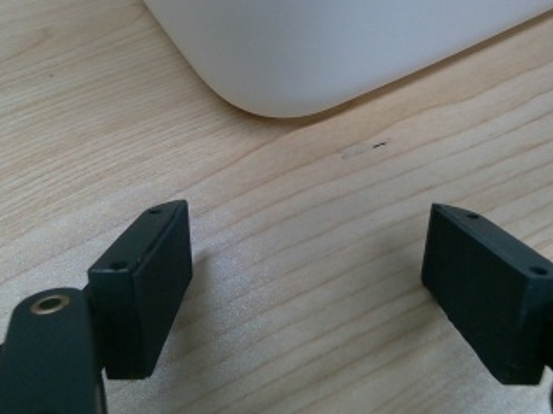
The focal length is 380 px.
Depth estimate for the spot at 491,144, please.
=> Along the camera's viewing axis, the spot at 491,144 is 13.2 centimetres out.
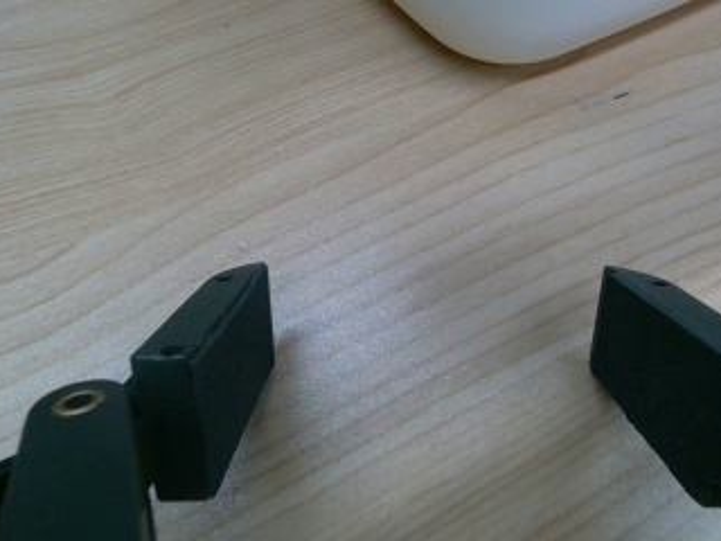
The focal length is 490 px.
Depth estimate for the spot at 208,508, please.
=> Along the camera's viewing axis, the spot at 208,508 is 9.4 centimetres out.
